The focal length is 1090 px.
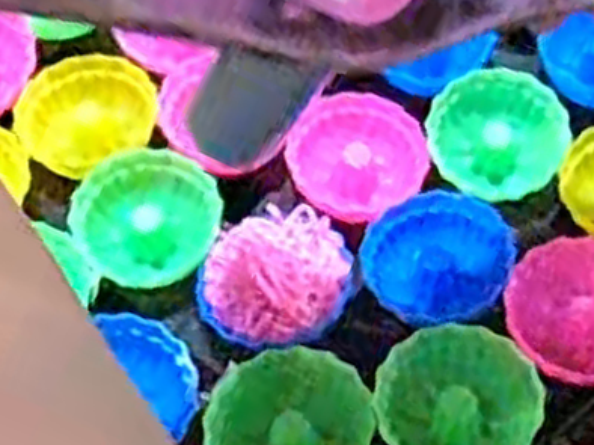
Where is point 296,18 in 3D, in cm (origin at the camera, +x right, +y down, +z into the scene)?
(0.0, -5.3, 28.4)

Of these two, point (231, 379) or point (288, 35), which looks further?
point (231, 379)

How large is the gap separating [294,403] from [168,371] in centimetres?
5.2

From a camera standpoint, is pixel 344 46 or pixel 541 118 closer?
pixel 344 46

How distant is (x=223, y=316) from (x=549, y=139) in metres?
0.169

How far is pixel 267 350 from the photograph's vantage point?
41.8 centimetres

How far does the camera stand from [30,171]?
1.582ft

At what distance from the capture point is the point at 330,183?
0.497m

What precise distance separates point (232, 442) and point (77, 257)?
0.334ft

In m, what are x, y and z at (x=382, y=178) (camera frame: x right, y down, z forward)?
(0.039, -0.020, 0.495)

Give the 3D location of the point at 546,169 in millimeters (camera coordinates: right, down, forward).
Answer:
(112, -24, 485)

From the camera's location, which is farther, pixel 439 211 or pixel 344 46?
pixel 439 211

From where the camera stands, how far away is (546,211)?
46.8 centimetres

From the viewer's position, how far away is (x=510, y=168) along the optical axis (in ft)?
1.619

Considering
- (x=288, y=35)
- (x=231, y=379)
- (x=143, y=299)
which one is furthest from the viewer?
(x=143, y=299)

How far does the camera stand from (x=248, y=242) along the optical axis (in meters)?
0.442

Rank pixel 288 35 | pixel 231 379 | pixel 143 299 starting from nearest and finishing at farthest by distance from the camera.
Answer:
pixel 288 35 → pixel 231 379 → pixel 143 299

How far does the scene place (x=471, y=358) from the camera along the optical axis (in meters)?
0.412

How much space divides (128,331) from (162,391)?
0.088 feet

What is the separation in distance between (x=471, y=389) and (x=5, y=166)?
0.718 ft

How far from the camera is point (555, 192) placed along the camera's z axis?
46.4 cm

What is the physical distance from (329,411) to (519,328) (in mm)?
88

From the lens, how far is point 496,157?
49.8 centimetres
